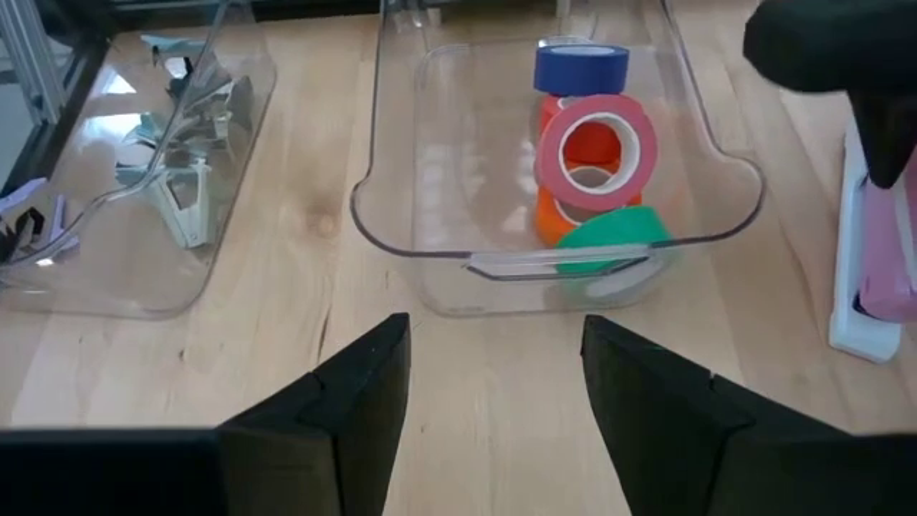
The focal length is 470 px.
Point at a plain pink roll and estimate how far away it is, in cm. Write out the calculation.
Pixel: (612, 109)
Endpoints: (579, 207), (617, 94)
Size in the image = √((617 − 579)² + (207 − 94)²) = 119 px
Real size ≈ 6.3 cm
Depth = focal length × real size ÷ size in the image = 470 × 6.3 ÷ 119 = 24.9 cm
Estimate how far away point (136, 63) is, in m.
0.401
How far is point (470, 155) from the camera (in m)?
0.331
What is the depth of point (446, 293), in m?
0.287
